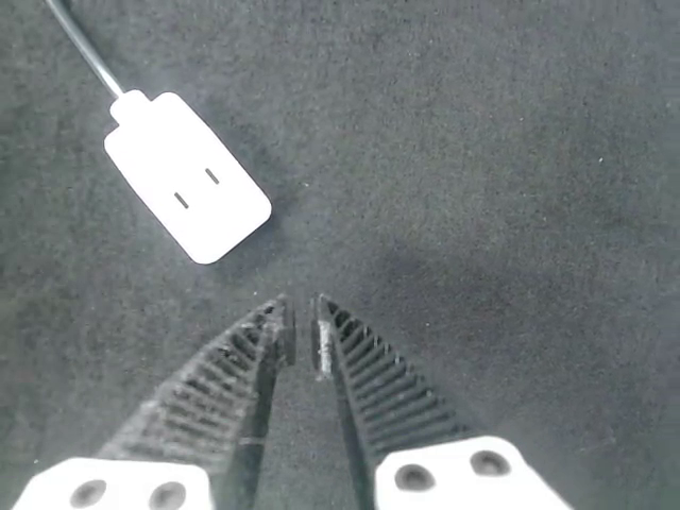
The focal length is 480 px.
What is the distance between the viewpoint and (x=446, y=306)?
182mm

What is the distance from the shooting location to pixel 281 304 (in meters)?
0.127

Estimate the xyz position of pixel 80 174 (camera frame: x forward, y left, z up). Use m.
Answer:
(0.165, 0.086, 0.025)

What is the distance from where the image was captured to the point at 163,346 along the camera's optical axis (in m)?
0.169

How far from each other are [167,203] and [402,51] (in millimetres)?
101

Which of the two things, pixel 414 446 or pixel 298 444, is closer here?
pixel 414 446

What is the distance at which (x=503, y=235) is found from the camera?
18.5cm

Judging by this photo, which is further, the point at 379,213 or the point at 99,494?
the point at 379,213

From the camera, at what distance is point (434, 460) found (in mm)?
76

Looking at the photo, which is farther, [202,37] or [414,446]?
[202,37]

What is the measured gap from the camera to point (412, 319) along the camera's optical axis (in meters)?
0.181

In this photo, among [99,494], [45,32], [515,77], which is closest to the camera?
[99,494]

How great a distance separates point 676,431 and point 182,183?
0.214m

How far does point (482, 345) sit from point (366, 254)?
0.057 m

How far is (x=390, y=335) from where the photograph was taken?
18.0 centimetres

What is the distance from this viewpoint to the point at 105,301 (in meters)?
0.166

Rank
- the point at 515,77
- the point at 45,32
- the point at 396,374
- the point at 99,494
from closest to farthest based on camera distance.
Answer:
the point at 99,494 < the point at 396,374 < the point at 45,32 < the point at 515,77

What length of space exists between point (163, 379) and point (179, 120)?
3.47 inches

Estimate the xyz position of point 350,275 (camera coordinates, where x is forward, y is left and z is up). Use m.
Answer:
(0.177, -0.006, -0.010)

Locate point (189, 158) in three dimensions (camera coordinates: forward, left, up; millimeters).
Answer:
(150, 45, 28)

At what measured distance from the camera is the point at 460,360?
18.3 cm

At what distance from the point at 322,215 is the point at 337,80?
49 mm

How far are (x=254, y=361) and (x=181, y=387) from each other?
0.63 inches
